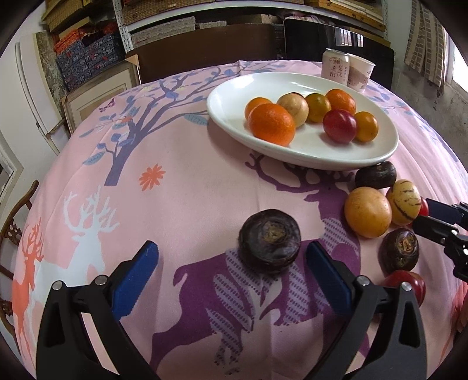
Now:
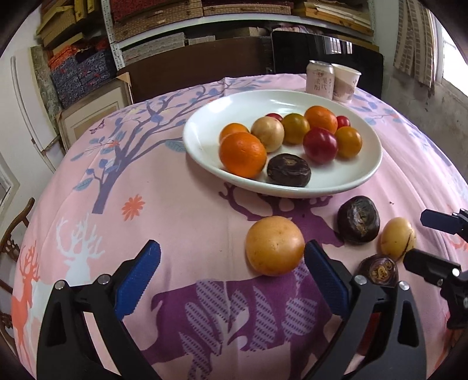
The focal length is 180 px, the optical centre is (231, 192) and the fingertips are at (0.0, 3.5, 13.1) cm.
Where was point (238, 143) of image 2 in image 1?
[270, 112]
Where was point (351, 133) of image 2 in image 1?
[368, 118]
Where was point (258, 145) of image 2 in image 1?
[288, 116]
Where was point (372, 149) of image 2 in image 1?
[388, 134]
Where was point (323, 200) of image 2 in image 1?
[346, 176]
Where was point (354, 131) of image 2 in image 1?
[371, 116]
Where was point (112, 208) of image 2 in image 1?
[128, 179]
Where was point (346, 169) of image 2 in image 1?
[364, 151]
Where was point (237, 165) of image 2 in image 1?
[268, 134]
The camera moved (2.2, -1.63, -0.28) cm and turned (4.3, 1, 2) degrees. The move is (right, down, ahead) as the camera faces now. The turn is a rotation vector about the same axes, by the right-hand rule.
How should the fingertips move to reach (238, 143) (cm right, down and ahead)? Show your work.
Same point in image 1: (270, 112)
Lens distortion: too large to triangulate
Depth by eye ≈ 14.6 cm
Right of the camera = (x - centre x) * depth / focal length = (238 - 231) * 14.6 / 180 = 0.6 cm
Down from the camera = (y - centre y) * depth / focal length = (143 - 192) * 14.6 / 180 = -4.0 cm
From the fingertips = (right, down, depth) - fingertips = (0.6, -4.0, 14.6) - (0.0, 3.5, 13.1) = (0.6, -7.5, 1.5) cm
Between the fingers? no
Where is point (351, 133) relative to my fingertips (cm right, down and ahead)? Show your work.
Same point in image 1: (368, 118)
Lens distortion: too large to triangulate
Depth by eye ≈ 16.4 cm
Right of the camera ≈ 13.7 cm
Down from the camera ≈ -6.7 cm
From the fingertips = (right, down, depth) - fingertips = (13.7, -6.7, 16.4) - (0.0, 3.5, 13.1) = (13.7, -10.2, 3.3) cm
Between the fingers? no
